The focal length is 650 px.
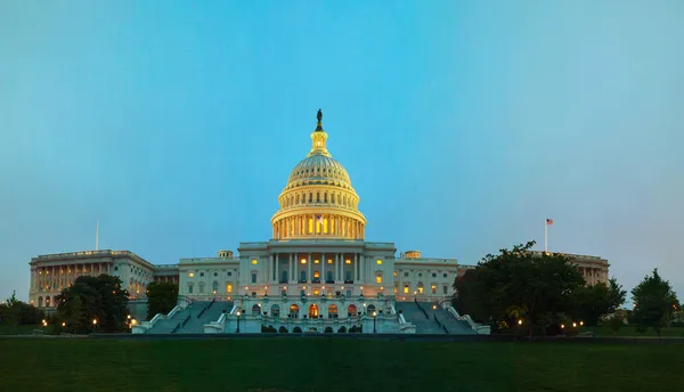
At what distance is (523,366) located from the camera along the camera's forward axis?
27.8 meters

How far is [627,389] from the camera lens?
20031 mm

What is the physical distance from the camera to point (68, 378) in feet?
70.6

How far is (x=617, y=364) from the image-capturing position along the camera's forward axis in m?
29.3

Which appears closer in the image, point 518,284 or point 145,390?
point 145,390

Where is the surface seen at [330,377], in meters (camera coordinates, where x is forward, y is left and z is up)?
(22.91, 0.42, -6.38)

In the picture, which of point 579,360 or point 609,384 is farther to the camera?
point 579,360

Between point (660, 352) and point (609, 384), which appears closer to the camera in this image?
point (609, 384)

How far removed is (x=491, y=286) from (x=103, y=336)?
37.9 meters

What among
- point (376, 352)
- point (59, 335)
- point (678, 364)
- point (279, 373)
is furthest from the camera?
point (59, 335)

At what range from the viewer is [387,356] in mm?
33938

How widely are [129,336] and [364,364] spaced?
42323 millimetres

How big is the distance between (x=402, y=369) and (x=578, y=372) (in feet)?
22.1

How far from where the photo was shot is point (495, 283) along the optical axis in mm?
60562

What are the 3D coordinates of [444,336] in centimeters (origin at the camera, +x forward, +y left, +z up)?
(6131, -958, -1322)

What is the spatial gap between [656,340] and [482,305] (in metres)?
15.1

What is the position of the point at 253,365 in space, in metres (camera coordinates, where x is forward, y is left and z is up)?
(28.06, 3.80, -7.28)

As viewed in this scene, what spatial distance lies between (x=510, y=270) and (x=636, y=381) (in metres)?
37.3

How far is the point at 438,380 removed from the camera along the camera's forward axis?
22125 millimetres

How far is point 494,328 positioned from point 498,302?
68.3ft

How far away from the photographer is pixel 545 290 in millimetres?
57312

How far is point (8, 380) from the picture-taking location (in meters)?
21.1

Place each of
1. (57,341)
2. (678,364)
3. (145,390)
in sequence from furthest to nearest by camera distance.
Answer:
(57,341), (678,364), (145,390)
